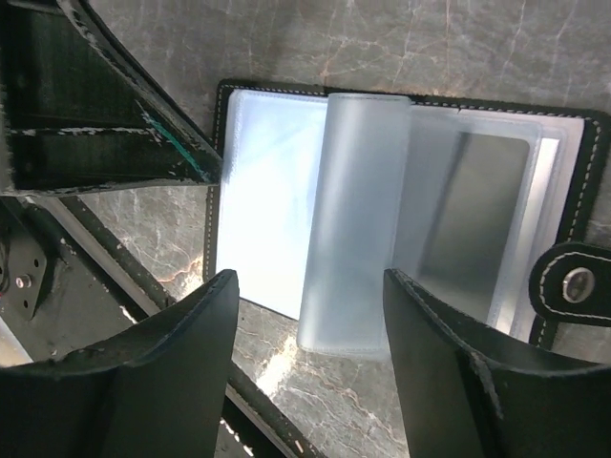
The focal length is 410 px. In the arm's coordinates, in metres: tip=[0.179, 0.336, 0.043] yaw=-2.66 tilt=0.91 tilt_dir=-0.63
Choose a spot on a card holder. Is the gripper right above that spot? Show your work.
Card holder: at (266, 212)
Where the gripper would land: (332, 269)
Offset right in the image ≈ -0.036 m
Offset up in the image ≈ 0.022 m
Image right, in the arm's axes = (cos(yaw), sin(yaw)) = (cos(-2.66), sin(-2.66)) = (-0.886, -0.463)
Image up, in the arm's axes = (-sin(yaw), cos(yaw)) = (0.463, -0.886)
Move = offset right * image right + offset up * image up = -0.036 * (-0.886, -0.463) + 0.022 * (0.463, -0.886) = (0.042, -0.003) m
New position = tip + move = (0.179, 0.336) + (0.042, -0.003) = (0.221, 0.333) m
Length of the move = sqrt(0.042^2 + (-0.003)^2) = 0.042 m
Lined up (within 0.02 m)? 0.042 >= 0.02, so no
